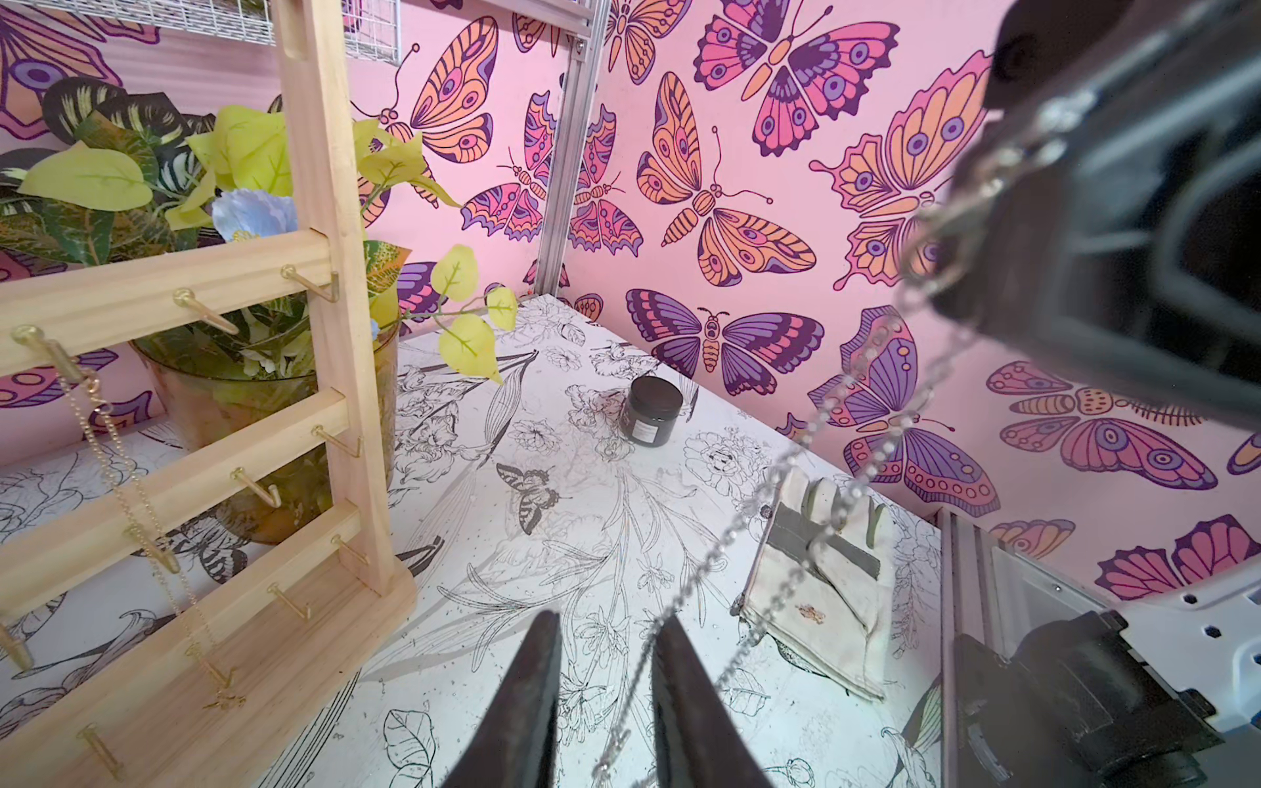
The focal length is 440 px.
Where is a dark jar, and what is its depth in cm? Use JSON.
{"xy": [654, 400], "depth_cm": 55.8}
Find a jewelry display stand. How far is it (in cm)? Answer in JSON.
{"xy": [312, 641], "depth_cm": 30.8}
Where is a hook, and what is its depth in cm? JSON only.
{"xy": [181, 297], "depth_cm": 16.6}
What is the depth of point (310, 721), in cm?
28.4
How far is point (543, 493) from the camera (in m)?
0.476
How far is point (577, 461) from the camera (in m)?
0.526
